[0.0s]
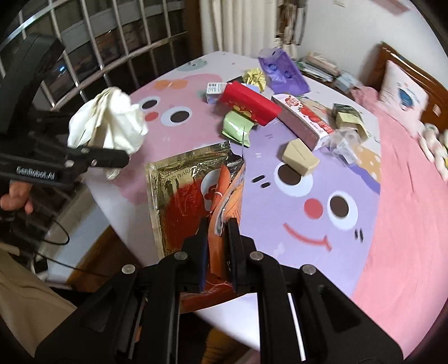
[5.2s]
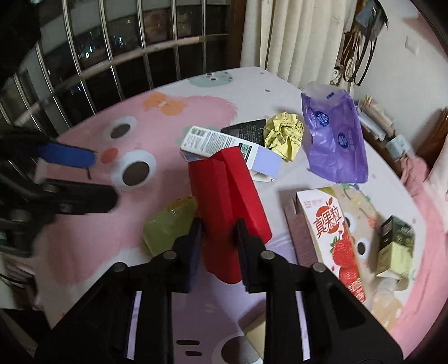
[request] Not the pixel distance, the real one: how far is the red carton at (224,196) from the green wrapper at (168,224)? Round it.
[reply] The distance of the red carton at (224,196) from the green wrapper at (168,224) is about 5 cm.
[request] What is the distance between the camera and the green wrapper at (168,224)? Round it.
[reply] The distance between the camera and the green wrapper at (168,224) comes out to 13 cm.
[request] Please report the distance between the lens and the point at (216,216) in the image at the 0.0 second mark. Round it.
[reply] The point at (216,216) in the image at the 0.0 second mark lies at roughly 11 cm from the camera.
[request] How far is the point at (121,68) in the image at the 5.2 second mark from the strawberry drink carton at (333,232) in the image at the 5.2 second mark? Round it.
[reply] The 3D distance between the point at (121,68) in the image at the 5.2 second mark and the strawberry drink carton at (333,232) in the image at the 5.2 second mark comes to 70 cm.
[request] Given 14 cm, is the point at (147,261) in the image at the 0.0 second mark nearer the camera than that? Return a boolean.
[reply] False
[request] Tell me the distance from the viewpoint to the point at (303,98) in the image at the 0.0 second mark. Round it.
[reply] Along the camera's viewing axis, the point at (303,98) in the image at the 0.0 second mark is 39 cm out.
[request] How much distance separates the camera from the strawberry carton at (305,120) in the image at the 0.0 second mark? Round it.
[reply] The camera is separated from the strawberry carton at (305,120) in the image at the 0.0 second mark by 28 cm.
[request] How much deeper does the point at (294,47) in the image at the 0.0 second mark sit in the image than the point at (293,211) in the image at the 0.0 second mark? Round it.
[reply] Behind the point at (293,211) in the image at the 0.0 second mark, at a greater camera distance, sits the point at (294,47) in the image at the 0.0 second mark, by 58 cm.
